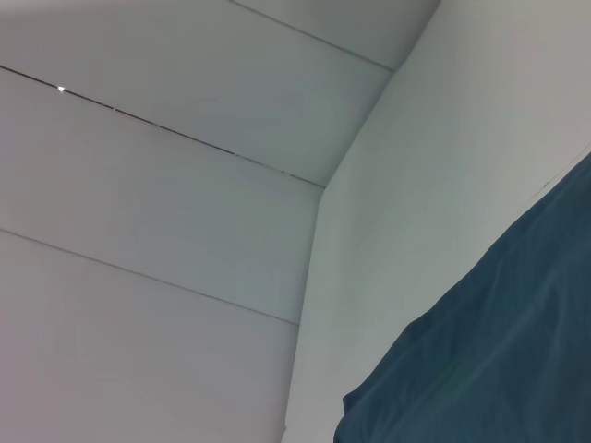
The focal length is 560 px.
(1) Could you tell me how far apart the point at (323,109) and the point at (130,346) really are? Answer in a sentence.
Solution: It comes to 619 mm.
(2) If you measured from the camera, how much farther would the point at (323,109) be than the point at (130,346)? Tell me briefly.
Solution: 174 mm more distance.
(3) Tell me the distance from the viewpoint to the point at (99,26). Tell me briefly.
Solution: Around 1130 mm.
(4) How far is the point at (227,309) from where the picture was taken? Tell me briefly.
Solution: Maybe 1134 mm.
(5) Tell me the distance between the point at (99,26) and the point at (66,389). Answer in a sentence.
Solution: My estimate is 699 mm.
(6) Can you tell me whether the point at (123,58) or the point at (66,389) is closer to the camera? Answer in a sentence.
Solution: The nearer one is the point at (66,389).
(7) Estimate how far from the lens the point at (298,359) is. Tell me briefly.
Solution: 1077 mm from the camera.
